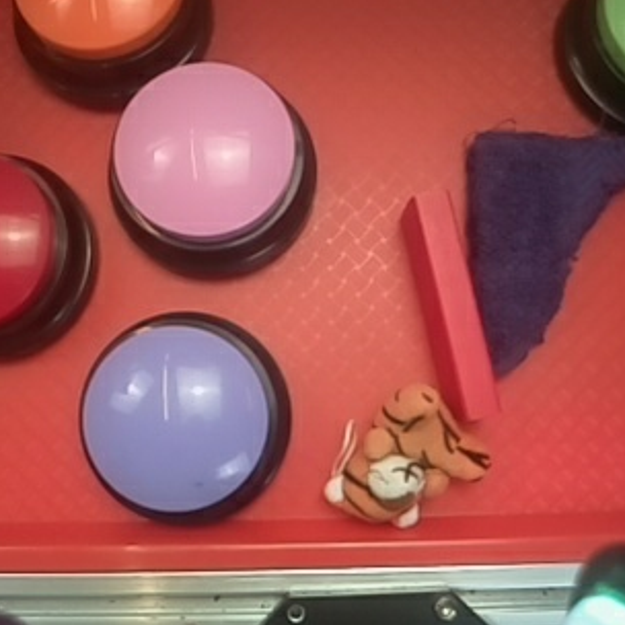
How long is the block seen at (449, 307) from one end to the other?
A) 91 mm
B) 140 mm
A) 91 mm

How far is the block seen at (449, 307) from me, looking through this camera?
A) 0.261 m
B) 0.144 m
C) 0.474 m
A) 0.261 m

